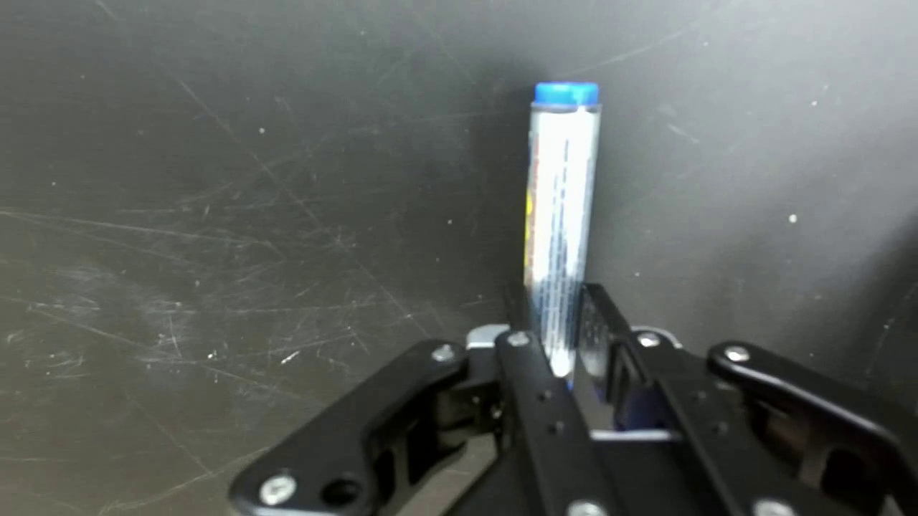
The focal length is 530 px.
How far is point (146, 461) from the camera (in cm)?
21.6
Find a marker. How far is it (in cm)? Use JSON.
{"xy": [565, 106], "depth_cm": 13.9}
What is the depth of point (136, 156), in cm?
16.9
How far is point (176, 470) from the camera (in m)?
0.218
